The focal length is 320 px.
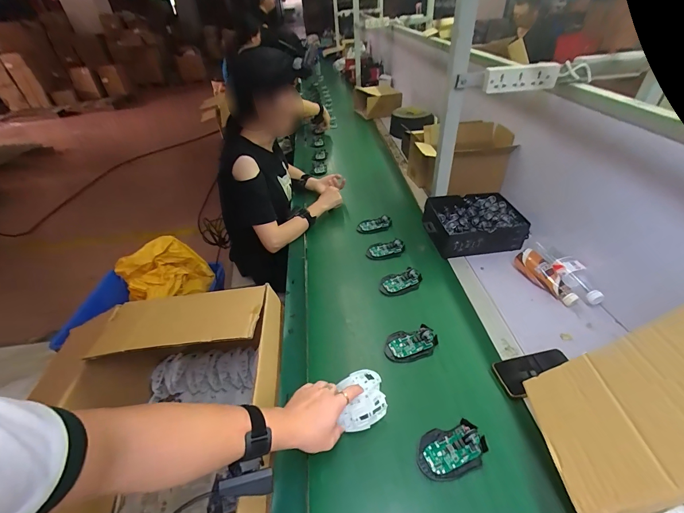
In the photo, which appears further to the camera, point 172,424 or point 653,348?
point 653,348

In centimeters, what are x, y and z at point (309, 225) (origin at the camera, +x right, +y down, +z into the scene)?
(-10.3, -9.8, 101.0)

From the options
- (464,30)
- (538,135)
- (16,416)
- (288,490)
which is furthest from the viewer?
(538,135)

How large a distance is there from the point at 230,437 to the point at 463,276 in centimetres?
67.1

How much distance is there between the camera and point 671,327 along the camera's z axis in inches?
15.13

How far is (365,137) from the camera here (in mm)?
1666

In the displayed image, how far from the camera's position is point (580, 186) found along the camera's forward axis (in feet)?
3.423

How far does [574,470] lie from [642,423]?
0.093m

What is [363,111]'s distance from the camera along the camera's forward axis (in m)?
1.742

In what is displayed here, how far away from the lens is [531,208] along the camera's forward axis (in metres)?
1.129

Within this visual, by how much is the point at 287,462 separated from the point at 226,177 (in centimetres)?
84.2

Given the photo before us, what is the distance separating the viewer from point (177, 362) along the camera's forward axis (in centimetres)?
88.2

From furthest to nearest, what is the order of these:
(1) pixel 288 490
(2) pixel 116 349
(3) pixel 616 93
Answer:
(3) pixel 616 93
(2) pixel 116 349
(1) pixel 288 490

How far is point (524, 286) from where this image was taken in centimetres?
80.0

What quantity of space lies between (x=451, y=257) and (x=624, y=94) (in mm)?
589

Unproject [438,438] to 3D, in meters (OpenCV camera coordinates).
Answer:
(0.162, 0.305, 0.540)

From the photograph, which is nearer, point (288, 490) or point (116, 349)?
point (288, 490)

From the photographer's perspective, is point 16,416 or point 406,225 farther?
point 406,225

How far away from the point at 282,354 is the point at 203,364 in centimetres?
32.3

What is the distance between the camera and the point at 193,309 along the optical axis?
70.3 cm

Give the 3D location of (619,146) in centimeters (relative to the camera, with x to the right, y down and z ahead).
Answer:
(81.2, -32.3, 94.4)

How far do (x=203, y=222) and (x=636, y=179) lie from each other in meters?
1.440

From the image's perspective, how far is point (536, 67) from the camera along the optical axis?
0.726 m
